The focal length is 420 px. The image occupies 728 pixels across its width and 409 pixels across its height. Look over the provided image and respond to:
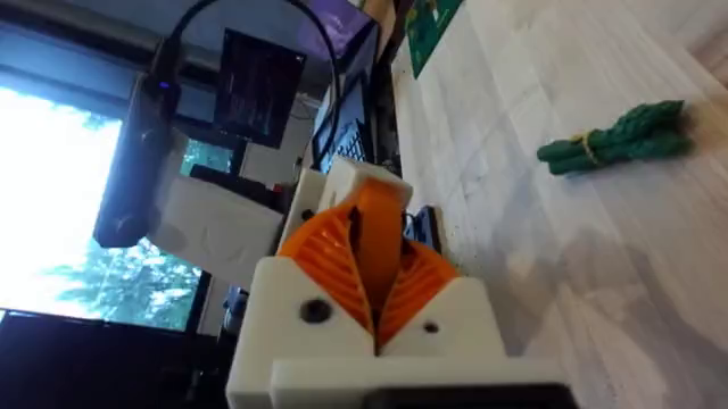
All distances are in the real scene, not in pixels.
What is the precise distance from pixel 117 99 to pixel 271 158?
1.15 meters

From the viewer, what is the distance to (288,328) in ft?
0.44

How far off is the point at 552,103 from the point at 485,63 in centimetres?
15.0

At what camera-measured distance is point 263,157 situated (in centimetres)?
317.6

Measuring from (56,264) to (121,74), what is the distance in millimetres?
1451

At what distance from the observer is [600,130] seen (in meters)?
0.27

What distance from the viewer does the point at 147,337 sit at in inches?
68.47

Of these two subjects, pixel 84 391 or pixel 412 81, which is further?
pixel 84 391

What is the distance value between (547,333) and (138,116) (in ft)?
1.05

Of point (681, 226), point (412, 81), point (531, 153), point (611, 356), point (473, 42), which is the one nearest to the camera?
point (681, 226)

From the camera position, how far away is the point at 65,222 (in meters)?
3.07

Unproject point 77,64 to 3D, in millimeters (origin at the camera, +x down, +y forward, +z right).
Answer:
(-922, 2852, -1996)

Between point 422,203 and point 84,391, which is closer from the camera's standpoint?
point 422,203

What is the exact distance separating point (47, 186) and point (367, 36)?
111.04 inches

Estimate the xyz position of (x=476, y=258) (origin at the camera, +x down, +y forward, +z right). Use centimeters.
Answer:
(5.9, 40.3, 10.4)

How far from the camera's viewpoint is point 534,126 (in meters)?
0.37

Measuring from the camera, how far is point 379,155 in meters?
0.78

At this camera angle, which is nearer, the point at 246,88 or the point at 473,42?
the point at 473,42

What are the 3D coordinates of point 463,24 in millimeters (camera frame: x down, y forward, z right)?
(-238, 570, 129)

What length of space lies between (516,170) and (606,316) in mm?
155

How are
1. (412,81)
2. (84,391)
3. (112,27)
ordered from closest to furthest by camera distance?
(412,81) → (84,391) → (112,27)

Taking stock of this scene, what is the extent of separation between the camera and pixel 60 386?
1557 mm

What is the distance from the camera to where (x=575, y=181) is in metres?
0.31
